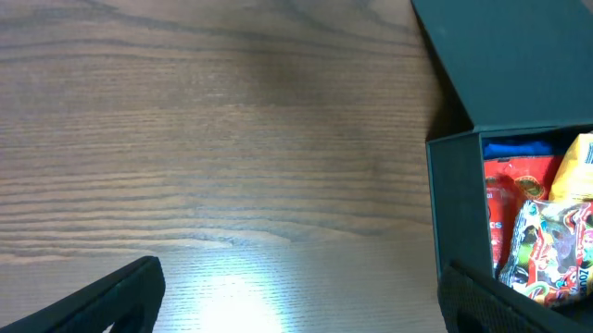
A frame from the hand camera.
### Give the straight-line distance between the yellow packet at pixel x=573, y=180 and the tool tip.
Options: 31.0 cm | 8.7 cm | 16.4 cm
31.0 cm

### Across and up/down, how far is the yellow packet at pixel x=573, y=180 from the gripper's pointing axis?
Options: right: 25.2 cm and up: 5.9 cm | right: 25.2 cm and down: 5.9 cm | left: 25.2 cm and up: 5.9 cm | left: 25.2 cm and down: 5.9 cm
right: 25.2 cm and down: 5.9 cm

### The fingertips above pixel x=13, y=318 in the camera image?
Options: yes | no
yes

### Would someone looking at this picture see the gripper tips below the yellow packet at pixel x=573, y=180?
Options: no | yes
yes

